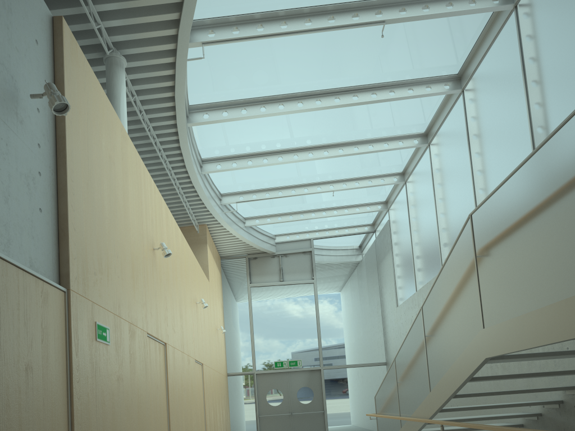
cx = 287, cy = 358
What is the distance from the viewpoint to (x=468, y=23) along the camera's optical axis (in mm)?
6522

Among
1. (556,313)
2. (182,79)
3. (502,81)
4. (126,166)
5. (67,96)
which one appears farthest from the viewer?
(502,81)

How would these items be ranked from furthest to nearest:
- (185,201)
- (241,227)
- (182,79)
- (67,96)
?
(241,227), (185,201), (182,79), (67,96)

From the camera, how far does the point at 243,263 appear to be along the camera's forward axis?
1433 centimetres

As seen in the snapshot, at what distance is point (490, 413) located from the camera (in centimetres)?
745

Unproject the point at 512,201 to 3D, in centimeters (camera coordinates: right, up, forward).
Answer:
(160, 112, 340)

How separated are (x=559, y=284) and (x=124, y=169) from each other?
13.5ft

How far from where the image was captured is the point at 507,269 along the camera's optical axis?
3.54 m

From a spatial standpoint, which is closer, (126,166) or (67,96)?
(67,96)

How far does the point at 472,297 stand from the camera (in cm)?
418

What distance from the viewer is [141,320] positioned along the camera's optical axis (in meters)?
5.08

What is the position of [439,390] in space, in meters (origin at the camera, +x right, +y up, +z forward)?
(1.64, -0.35, 5.14)

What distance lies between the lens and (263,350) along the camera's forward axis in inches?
555

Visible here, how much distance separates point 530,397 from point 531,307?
136 inches

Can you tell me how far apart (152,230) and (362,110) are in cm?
470

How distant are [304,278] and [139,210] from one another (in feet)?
30.6

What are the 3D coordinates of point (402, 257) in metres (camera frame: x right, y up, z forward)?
(2.85, 2.49, 11.77)

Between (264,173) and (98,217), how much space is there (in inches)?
270

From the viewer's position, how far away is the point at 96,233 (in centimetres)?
392

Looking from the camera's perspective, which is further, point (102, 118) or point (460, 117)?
point (460, 117)

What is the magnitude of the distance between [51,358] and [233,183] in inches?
328

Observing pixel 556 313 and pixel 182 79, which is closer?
pixel 556 313

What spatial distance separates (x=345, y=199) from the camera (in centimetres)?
1227
